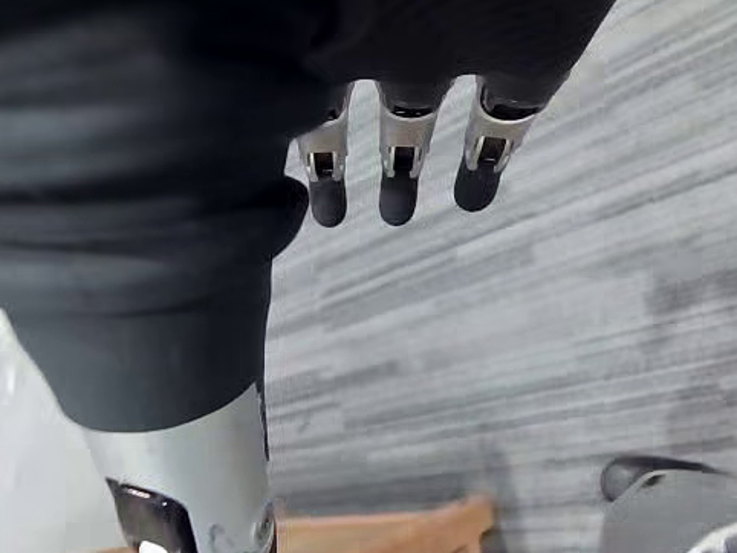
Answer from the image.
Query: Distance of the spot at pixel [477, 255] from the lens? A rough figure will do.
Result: 64 centimetres
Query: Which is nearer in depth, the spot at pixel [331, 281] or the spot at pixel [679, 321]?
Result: the spot at pixel [679, 321]
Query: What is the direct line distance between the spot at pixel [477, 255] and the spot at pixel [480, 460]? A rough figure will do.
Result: 27 centimetres
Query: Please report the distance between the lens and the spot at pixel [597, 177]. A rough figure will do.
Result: 59 centimetres
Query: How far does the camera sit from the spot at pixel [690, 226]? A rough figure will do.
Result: 53 centimetres
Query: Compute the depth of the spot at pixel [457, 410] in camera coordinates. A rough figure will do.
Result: 60 centimetres
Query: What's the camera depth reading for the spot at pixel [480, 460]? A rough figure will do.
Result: 57 centimetres
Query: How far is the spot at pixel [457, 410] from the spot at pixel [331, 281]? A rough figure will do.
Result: 29 centimetres
